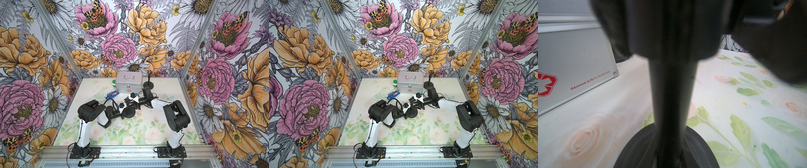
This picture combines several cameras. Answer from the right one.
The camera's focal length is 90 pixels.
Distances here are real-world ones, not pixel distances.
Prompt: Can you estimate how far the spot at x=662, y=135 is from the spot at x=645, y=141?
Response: Roughly 8.0cm.

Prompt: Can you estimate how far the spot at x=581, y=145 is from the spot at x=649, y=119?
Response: Roughly 9.0cm.

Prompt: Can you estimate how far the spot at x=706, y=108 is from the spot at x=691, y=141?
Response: Roughly 7.5cm.

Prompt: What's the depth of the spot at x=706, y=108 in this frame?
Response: Roughly 18.0cm.

